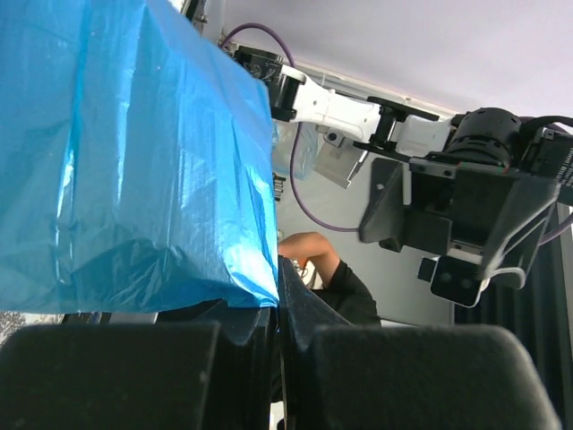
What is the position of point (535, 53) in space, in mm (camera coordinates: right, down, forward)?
(515, -331, 696)

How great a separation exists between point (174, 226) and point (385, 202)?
0.195 meters

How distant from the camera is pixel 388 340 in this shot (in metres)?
0.033

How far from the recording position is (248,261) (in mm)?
93

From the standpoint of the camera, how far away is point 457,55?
728 millimetres

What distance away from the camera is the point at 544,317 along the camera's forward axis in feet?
7.949

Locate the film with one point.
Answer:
(134, 152)

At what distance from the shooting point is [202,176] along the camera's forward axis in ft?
0.307

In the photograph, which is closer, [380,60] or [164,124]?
[164,124]

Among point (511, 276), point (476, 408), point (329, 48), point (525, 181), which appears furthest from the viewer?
point (329, 48)

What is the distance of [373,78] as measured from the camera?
2.687 feet

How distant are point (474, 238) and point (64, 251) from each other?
0.965 feet

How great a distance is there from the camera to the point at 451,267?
339 mm

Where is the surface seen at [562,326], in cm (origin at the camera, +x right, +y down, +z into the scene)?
(188.7, 72.1, 231.1)

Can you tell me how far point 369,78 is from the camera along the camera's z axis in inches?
32.32

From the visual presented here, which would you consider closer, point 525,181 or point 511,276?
point 525,181

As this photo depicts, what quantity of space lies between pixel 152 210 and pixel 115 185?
0.036 ft
